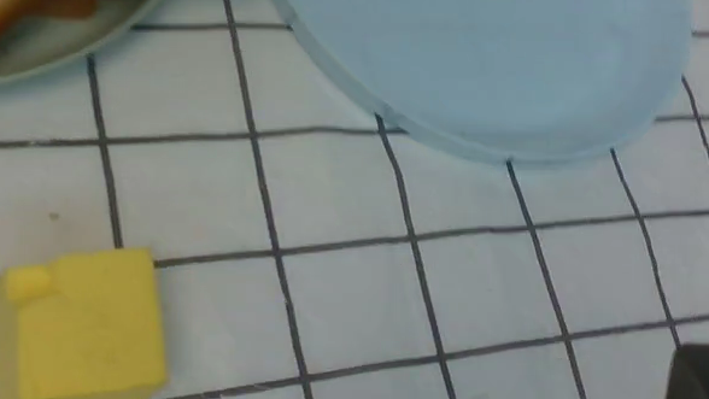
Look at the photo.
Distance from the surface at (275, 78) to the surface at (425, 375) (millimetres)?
112 millimetres
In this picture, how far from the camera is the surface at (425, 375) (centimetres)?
35 centimetres
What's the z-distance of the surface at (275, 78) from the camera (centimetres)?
37 centimetres
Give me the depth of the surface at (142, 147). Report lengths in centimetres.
34 centimetres
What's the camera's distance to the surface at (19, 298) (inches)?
10 inches
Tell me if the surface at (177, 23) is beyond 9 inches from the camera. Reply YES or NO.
YES
